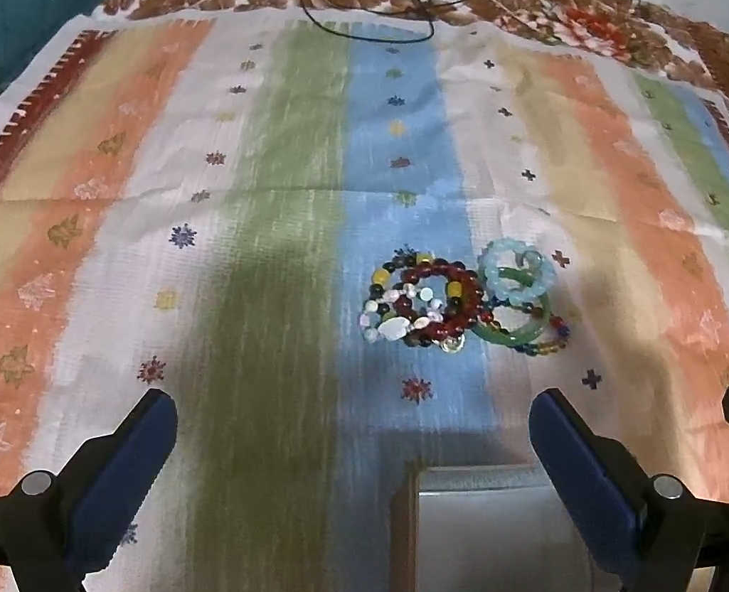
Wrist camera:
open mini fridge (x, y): Open mini fridge not visible.
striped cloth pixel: (274,231)
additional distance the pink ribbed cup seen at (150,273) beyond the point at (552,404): Not in frame.
